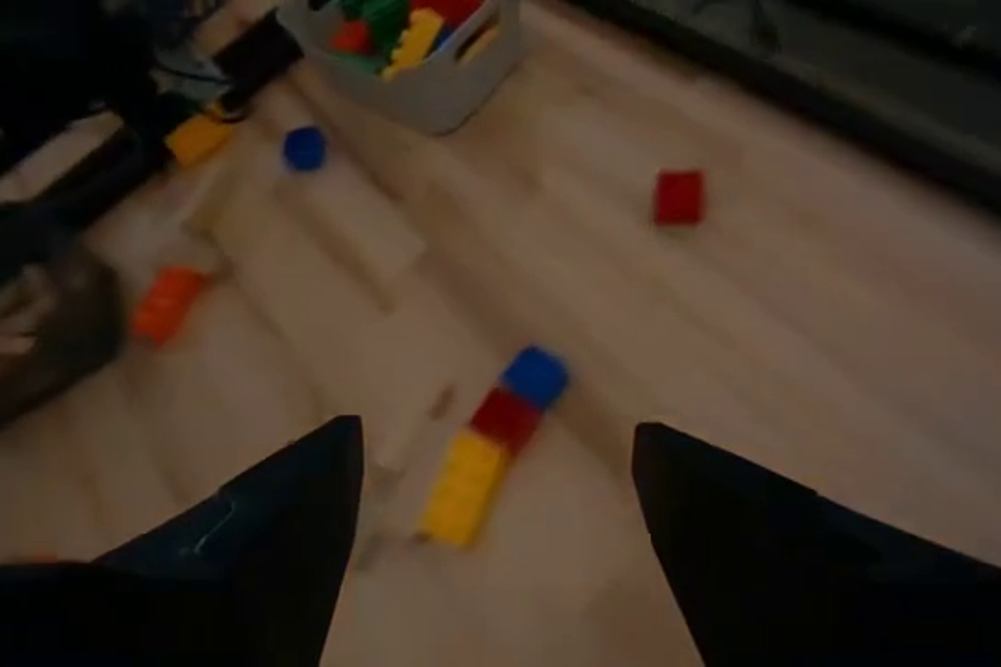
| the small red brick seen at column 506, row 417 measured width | 4 cm |
